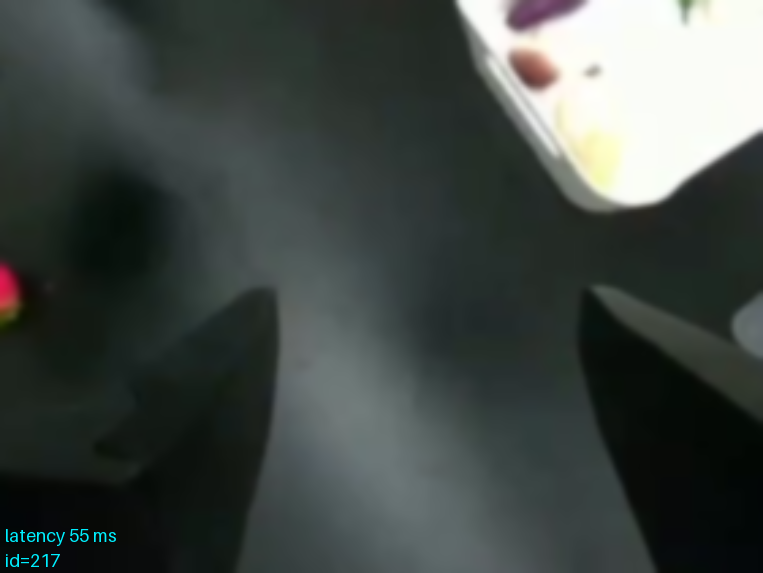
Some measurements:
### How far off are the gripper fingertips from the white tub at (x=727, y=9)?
0.327 m

